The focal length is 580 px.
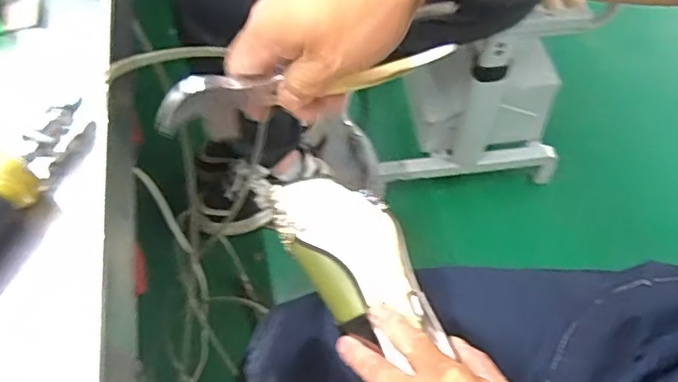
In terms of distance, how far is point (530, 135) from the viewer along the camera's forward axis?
1169mm

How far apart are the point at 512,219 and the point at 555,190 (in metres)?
0.11

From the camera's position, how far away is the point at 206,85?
353 millimetres

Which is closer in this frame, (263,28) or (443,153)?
(263,28)

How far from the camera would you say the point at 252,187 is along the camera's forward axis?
1152 mm

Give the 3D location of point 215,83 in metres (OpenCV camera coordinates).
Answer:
(-0.075, -0.066, 0.354)

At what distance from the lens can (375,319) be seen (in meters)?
0.44

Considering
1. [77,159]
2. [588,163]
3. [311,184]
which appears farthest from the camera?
[588,163]

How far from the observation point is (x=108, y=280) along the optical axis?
36.43 inches

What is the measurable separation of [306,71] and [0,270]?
0.22m

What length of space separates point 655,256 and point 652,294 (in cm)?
100.3

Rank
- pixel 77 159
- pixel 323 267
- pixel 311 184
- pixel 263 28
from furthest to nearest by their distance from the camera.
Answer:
pixel 311 184 → pixel 323 267 → pixel 77 159 → pixel 263 28

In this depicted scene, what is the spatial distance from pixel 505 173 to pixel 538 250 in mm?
205

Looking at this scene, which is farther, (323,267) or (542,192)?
(542,192)

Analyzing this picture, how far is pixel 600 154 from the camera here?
1240 millimetres

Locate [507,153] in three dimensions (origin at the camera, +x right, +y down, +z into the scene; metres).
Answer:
(0.344, -0.077, 1.185)

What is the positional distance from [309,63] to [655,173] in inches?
46.94

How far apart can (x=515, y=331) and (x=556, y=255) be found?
0.90 m

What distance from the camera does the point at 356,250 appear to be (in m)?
0.47

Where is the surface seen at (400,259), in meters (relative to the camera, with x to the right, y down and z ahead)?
(0.049, 0.055, 0.465)

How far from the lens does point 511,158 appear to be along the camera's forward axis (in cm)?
118.7

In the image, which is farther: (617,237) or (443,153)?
(617,237)

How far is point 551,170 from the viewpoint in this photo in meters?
1.24
